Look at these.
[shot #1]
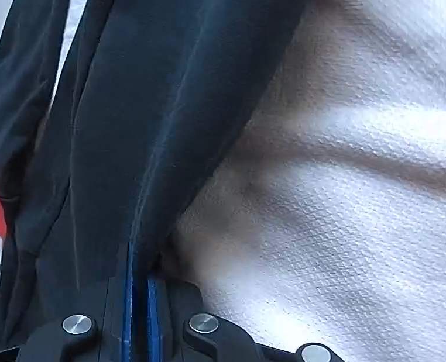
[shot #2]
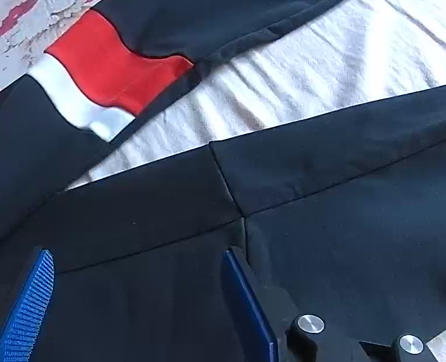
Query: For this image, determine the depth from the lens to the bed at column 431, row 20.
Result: 11.5 in
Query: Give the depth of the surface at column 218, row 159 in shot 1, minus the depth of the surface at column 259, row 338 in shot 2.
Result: 0.8 in
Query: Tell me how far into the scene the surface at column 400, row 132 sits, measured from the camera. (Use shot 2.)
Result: 9.4 in
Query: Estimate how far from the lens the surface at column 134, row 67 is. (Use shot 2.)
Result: 12.8 in
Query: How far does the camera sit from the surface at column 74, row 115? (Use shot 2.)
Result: 12.0 in
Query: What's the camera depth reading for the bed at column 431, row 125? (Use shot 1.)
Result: 3.0 in
